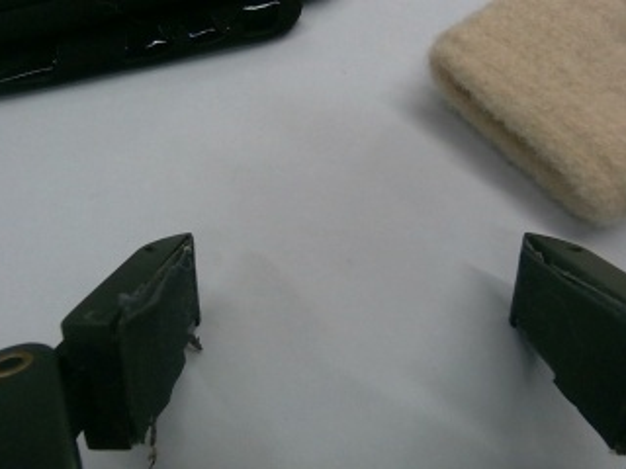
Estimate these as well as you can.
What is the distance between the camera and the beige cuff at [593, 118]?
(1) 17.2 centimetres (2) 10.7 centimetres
(2)
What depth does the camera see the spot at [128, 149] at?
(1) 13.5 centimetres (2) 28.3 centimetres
(1)
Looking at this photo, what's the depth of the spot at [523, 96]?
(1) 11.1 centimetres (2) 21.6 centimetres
(1)
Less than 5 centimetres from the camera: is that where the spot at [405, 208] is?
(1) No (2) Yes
(1)
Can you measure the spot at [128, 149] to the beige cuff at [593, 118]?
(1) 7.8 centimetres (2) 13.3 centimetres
(2)
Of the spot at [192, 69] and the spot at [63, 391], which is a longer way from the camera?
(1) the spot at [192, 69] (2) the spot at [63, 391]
(1)
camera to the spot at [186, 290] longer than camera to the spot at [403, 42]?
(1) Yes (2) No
(2)
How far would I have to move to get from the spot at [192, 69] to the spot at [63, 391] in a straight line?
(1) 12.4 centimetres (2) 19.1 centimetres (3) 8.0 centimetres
(1)
